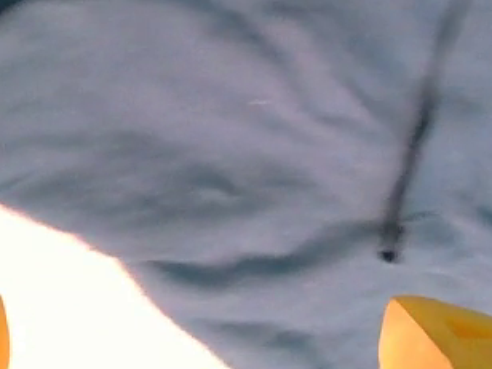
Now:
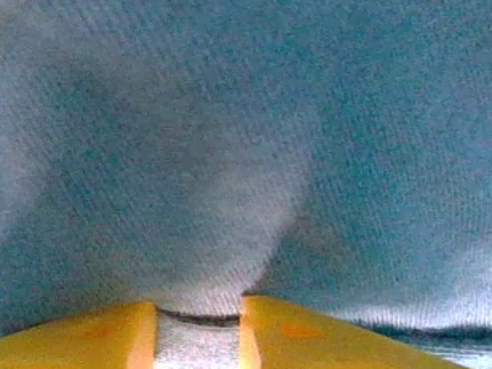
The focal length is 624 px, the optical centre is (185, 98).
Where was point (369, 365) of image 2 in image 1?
moved
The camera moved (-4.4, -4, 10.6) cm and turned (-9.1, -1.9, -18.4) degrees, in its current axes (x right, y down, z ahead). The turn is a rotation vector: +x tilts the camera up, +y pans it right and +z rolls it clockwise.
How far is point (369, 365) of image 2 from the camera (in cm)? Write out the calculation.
Match in image 1: it moved, so can't triangulate
Depth by eye ≈ 7.0 cm
